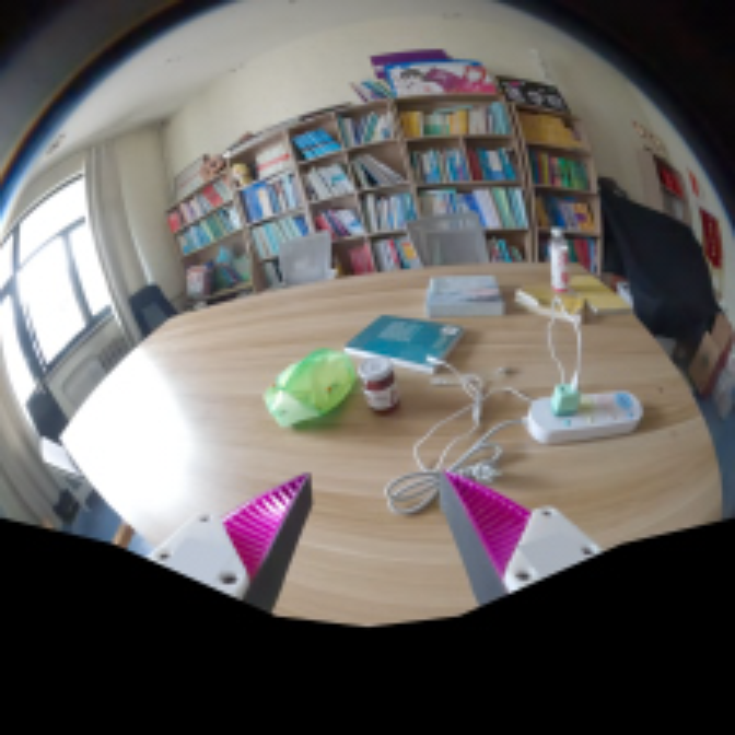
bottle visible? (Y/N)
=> Y
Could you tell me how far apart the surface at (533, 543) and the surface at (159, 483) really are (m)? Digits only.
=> 0.648
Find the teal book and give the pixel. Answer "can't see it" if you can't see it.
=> (408, 339)
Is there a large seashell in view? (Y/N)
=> N
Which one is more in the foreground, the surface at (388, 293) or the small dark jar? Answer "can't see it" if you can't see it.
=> small dark jar
